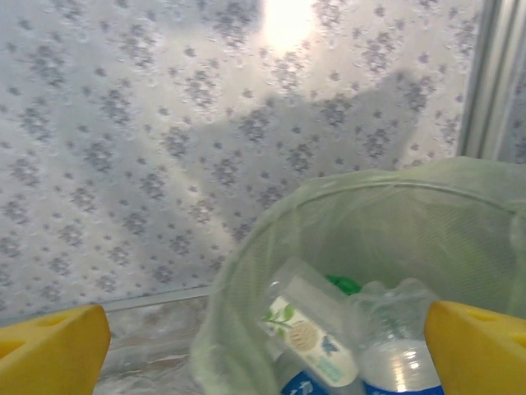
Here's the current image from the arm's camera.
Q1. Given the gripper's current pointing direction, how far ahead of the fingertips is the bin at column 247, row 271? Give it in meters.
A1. 0.146 meters.

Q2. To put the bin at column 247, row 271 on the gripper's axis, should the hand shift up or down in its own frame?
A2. Shift down.

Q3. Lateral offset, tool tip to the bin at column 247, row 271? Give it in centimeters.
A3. Something like 1.4 centimeters to the left.

